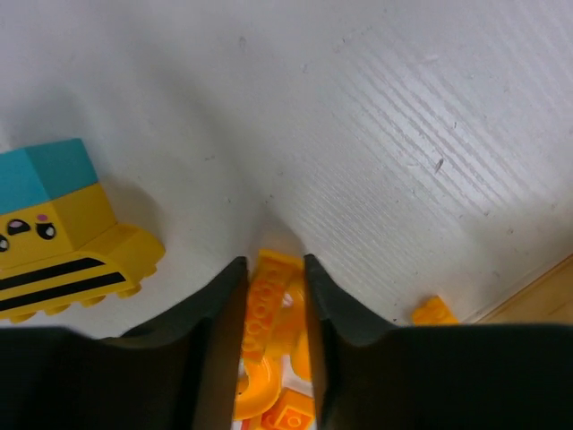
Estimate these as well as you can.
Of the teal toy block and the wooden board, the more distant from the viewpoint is the wooden board.
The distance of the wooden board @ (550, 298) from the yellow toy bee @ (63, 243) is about 200 millimeters.
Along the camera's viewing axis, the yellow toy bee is 124 millimeters out.
